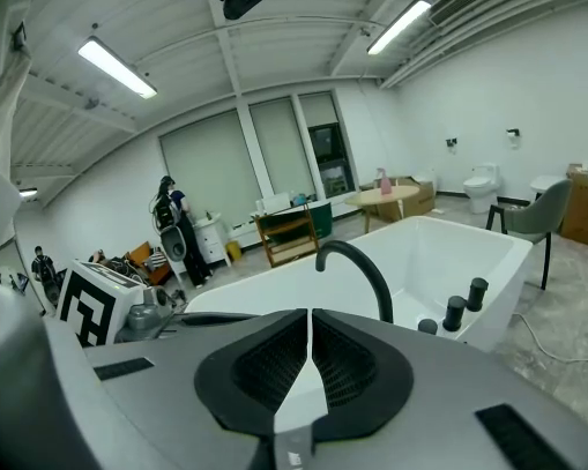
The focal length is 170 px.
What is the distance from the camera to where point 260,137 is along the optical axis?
2799mm

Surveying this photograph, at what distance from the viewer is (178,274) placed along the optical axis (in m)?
2.57

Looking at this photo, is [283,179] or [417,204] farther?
[283,179]

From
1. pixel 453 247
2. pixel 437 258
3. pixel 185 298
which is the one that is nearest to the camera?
pixel 453 247

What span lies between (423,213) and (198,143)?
153.30 inches

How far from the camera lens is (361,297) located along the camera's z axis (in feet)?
3.15

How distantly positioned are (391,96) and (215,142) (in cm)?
362.1

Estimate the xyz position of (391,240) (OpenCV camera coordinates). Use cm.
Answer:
(58.3, 4.0, 96.0)

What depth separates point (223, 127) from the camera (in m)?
2.67

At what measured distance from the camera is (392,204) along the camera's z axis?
2282 mm

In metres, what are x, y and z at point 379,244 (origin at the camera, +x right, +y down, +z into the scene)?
(0.501, 0.059, 0.956)

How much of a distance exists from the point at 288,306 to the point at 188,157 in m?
3.10

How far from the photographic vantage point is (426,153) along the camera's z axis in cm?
266.5

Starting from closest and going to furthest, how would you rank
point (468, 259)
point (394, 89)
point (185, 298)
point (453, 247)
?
point (468, 259) < point (453, 247) < point (185, 298) < point (394, 89)

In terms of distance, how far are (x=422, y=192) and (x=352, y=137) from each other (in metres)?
1.61

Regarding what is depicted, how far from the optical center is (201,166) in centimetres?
279.0

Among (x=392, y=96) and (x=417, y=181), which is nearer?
(x=417, y=181)

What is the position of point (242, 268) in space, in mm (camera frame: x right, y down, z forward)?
(-749, 483, 2486)

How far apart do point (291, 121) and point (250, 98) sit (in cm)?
83.5

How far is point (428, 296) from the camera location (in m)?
0.84

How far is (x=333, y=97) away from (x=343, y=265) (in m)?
3.35

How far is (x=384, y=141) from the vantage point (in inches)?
114.83

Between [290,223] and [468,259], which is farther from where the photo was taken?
[290,223]
